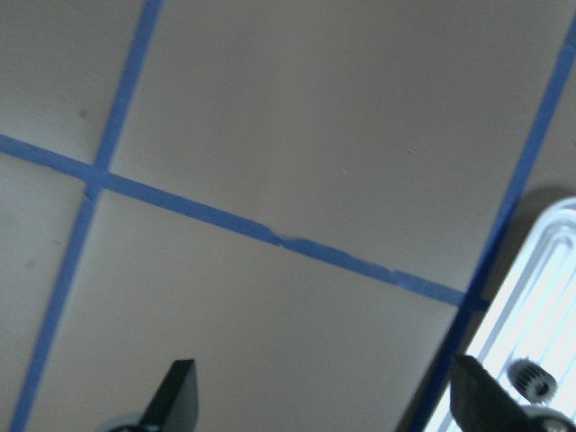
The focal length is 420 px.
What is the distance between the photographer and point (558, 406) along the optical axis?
26.8 centimetres

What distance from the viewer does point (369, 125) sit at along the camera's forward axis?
0.798ft

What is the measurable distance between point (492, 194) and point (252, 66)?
0.527 feet

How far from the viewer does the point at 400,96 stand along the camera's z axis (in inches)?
9.50

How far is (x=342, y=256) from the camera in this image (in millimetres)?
253

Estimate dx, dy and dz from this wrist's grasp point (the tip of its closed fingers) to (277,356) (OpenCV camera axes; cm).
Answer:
(-1.9, 2.9, 10.1)

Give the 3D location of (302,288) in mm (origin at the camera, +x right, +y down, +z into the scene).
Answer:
(9, 43, 256)

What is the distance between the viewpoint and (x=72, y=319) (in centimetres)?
25.5

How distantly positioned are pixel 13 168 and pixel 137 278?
9.6 cm

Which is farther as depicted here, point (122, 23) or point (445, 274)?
point (445, 274)

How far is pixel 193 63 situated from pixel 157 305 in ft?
0.474

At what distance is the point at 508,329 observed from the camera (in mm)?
260

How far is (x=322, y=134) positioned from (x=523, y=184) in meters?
0.124

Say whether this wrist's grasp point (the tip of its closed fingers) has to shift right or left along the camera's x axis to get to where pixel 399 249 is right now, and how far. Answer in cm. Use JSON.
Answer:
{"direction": "right", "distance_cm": 5.5}

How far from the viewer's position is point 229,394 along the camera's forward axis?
26.4 cm

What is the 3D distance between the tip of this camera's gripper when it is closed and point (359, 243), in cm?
10.6

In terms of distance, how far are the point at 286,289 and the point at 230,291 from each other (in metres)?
0.034

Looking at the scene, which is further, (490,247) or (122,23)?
(490,247)

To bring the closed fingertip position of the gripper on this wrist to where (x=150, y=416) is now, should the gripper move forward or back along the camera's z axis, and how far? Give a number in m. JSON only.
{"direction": "back", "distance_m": 0.049}

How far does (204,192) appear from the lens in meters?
0.247

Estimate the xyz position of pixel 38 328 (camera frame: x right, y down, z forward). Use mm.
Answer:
(-154, 68, 256)

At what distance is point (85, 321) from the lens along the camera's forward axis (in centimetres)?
25.5

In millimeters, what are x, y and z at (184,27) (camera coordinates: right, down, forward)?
(-58, -107, 234)

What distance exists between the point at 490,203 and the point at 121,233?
0.221 meters
